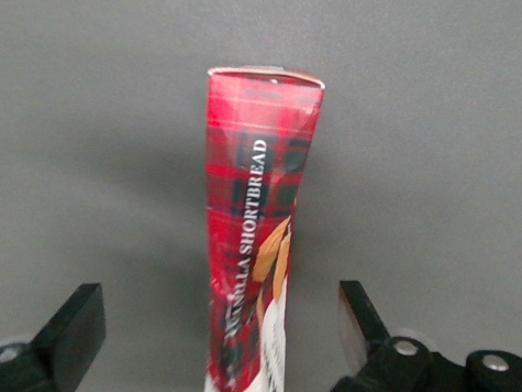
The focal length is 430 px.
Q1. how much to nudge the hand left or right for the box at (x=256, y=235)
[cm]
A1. 1.5 cm to the right

